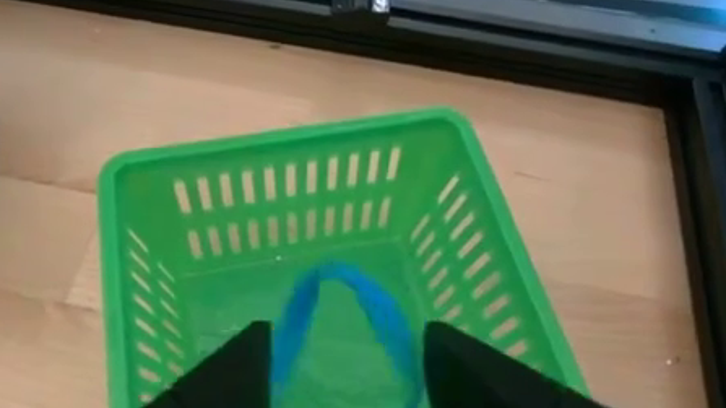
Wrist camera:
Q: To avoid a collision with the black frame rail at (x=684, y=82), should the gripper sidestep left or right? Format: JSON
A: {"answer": "left"}
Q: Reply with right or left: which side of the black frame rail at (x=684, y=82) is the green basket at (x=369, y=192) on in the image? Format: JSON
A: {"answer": "left"}
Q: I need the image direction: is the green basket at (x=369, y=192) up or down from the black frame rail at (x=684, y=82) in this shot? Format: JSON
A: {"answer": "down"}
